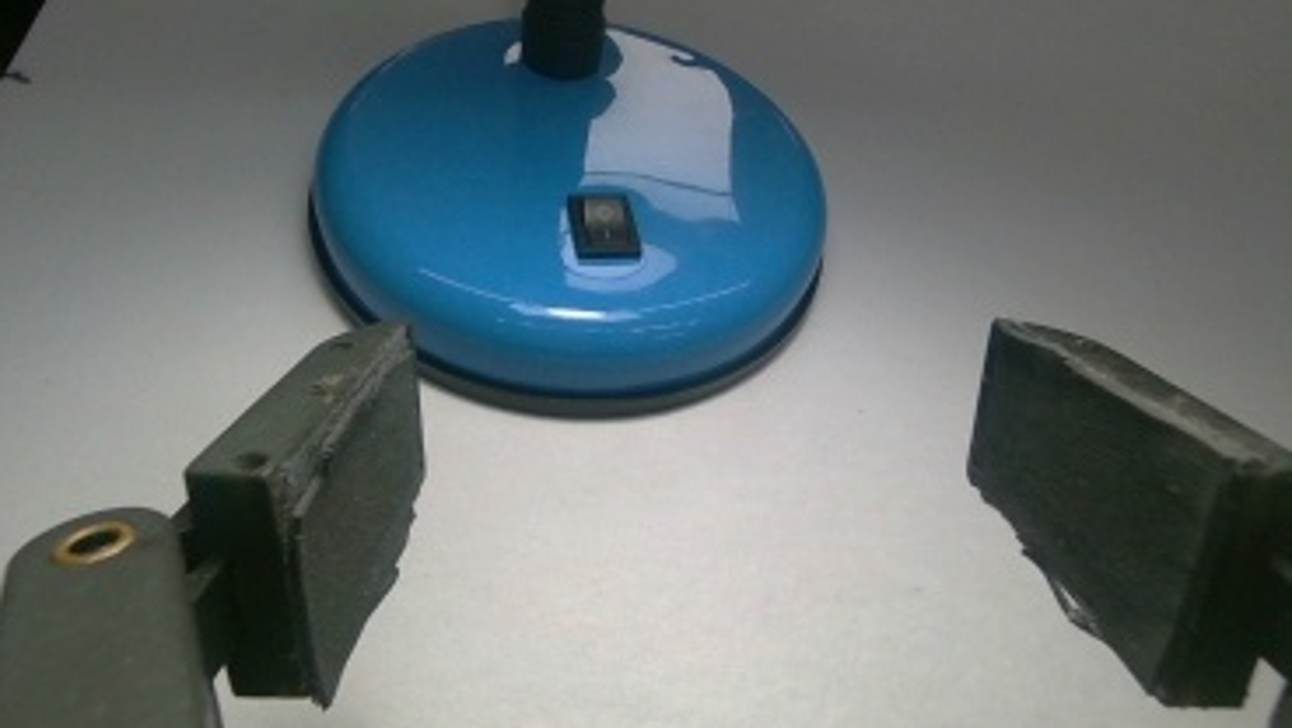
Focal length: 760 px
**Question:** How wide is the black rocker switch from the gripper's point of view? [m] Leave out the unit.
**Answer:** 0.016

